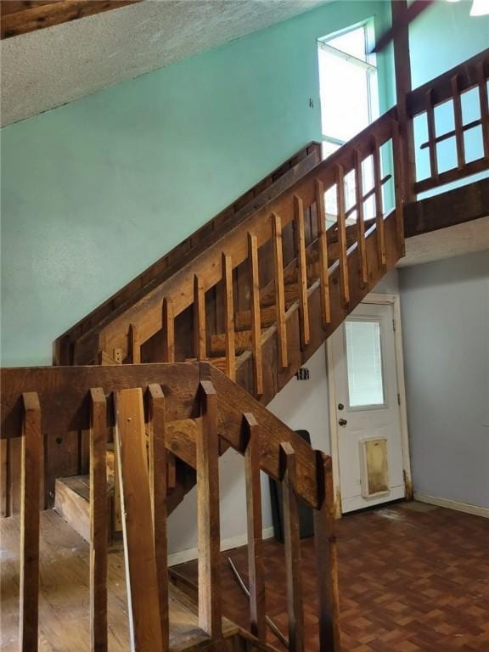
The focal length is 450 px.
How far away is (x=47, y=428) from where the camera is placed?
123cm

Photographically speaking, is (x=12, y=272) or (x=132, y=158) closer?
(x=12, y=272)

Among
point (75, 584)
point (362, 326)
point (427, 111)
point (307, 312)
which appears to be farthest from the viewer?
point (362, 326)

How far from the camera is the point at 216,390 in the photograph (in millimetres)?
1509

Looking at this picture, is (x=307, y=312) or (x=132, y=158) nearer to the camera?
(x=307, y=312)

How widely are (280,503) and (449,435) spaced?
177 cm

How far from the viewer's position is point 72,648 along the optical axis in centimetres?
129

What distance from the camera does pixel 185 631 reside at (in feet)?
4.48

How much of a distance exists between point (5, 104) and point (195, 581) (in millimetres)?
3032

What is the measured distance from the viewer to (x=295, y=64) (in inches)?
155

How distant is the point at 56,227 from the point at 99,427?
1879 mm

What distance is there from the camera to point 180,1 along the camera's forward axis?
90.5 inches

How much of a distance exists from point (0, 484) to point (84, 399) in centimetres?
157

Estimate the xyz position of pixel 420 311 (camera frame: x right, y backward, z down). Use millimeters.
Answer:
(1752, -4441, -139)

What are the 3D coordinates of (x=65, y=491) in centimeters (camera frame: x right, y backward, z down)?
(-91, -227, 84)

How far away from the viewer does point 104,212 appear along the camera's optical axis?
9.57 ft

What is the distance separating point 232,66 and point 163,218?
144 centimetres

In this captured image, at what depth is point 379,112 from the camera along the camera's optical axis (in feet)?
15.8

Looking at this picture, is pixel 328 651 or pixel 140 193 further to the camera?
pixel 140 193

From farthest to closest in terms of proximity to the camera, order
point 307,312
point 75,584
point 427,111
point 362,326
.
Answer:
1. point 362,326
2. point 427,111
3. point 307,312
4. point 75,584

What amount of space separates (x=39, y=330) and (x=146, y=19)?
1779mm

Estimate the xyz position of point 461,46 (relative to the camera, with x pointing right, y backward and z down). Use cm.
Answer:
(208, -429, -269)

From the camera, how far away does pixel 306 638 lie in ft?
7.65
